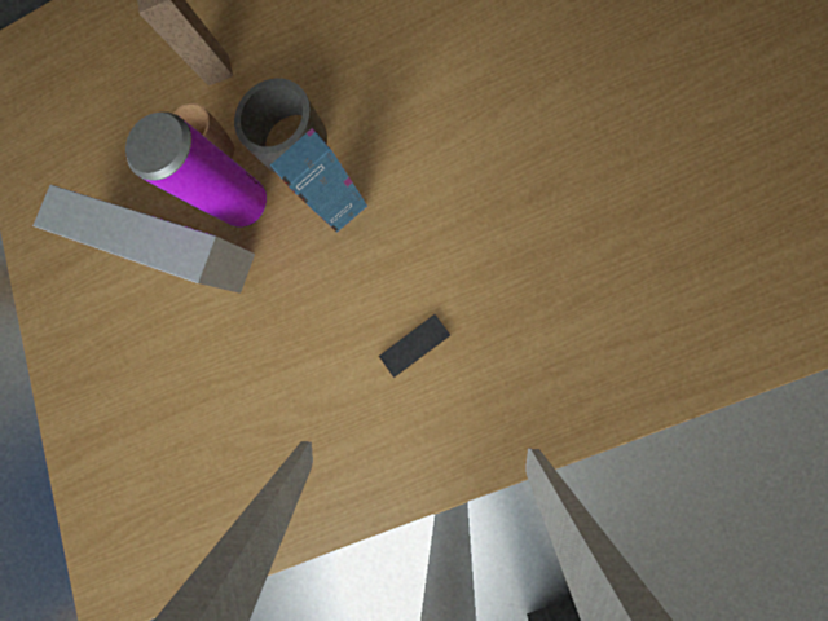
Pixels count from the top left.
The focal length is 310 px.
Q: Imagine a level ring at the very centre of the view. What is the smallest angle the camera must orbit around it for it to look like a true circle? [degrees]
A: 10
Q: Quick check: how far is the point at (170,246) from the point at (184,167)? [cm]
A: 9
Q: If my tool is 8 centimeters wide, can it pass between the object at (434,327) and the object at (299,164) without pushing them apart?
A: yes
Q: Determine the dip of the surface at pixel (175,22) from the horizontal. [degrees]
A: 90
